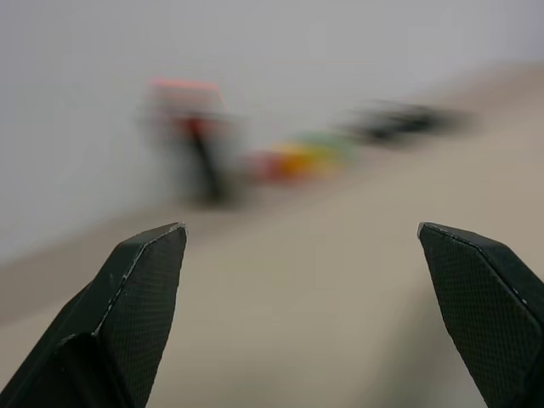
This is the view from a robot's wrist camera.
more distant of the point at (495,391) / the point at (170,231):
the point at (170,231)
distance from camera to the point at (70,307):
60 millimetres
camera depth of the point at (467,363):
77 millimetres
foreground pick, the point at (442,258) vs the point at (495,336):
the point at (495,336)
